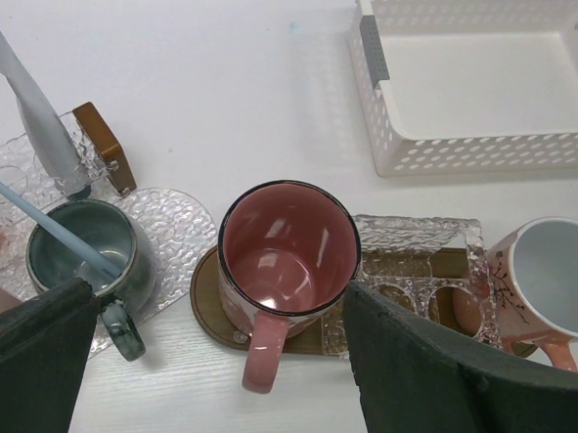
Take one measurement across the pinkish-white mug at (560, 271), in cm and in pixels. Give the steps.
True size ≈ 8.2 cm
Edges: (551, 217), (573, 341)
Size in the image = √((573 − 551)² + (341 − 217)²) = 126 px
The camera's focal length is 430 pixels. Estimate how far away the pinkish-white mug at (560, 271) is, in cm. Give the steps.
Distance from the camera = focal length × true size / size in the image = 430 × 8.2 / 126 = 28.0 cm
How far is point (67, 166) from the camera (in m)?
0.350
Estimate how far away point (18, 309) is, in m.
0.112
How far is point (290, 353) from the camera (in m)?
0.351
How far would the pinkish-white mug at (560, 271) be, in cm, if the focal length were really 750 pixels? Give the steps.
Distance from the camera = focal length × true size / size in the image = 750 × 8.2 / 126 = 48.8 cm
